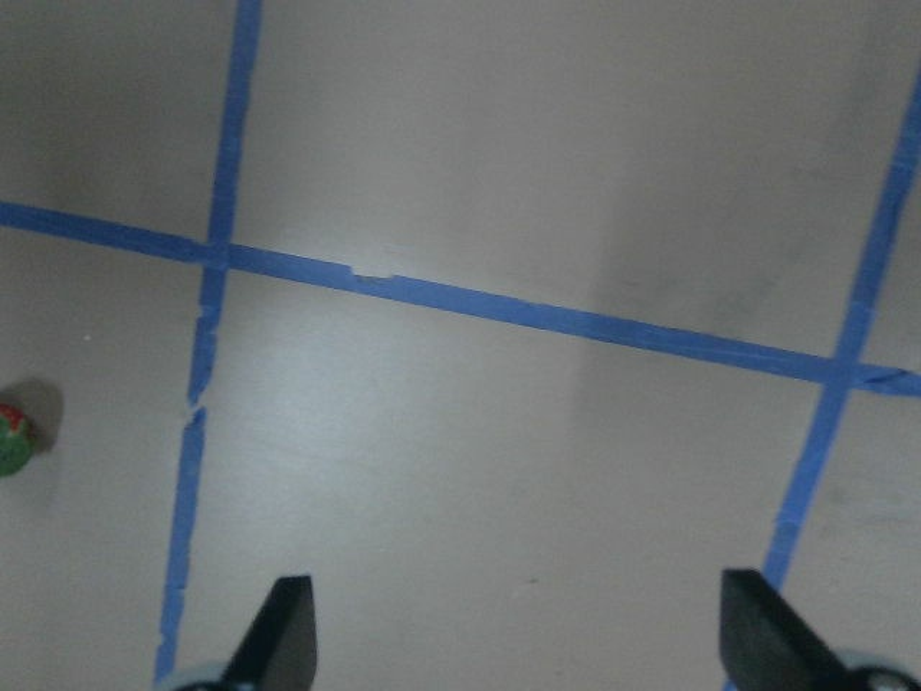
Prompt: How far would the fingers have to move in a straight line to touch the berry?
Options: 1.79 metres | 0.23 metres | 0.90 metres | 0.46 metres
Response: 0.23 metres

